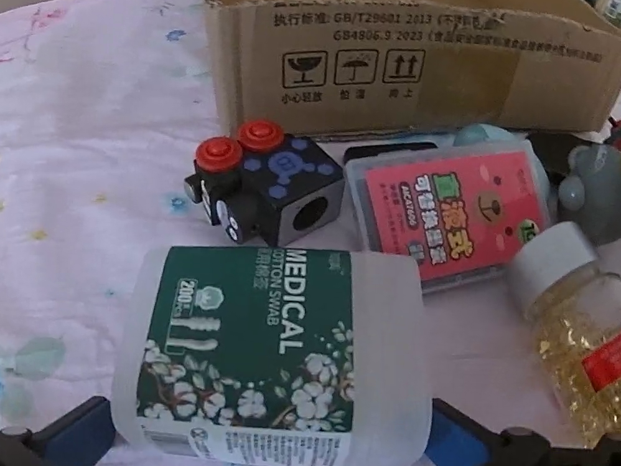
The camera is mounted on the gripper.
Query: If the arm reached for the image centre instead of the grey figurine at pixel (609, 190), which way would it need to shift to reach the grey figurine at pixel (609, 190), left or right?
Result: right
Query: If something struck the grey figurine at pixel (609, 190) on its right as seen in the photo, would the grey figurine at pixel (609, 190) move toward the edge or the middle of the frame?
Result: the middle
